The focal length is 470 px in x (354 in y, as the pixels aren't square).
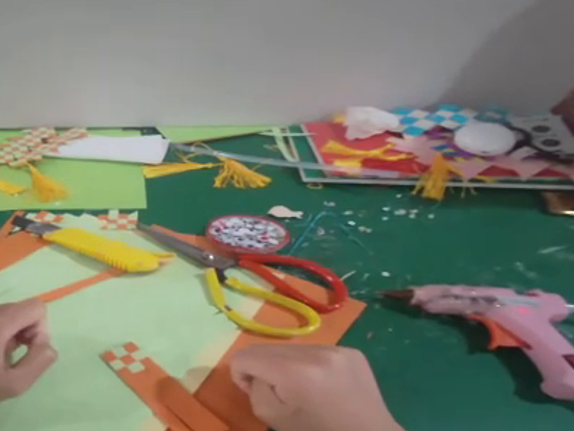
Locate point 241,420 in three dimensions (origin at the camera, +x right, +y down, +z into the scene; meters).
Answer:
(-0.021, 0.166, 0.274)

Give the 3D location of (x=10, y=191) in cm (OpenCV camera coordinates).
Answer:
(-27.8, -4.4, 44.5)

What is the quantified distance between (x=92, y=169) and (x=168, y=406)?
1.199 ft

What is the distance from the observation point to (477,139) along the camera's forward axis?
2.069 feet

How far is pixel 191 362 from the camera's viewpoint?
1.012 feet

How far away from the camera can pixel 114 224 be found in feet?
1.423

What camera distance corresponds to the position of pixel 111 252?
1.252 ft

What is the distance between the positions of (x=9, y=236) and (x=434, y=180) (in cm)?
43.7

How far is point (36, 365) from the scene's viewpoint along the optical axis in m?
0.233

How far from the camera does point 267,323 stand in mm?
359

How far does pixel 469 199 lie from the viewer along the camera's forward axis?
590mm

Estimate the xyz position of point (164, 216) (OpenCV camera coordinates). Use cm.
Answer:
(-11.5, -0.3, 46.0)

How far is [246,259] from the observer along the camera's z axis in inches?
16.45

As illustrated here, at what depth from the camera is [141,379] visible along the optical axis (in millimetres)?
284

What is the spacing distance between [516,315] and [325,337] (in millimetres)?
134
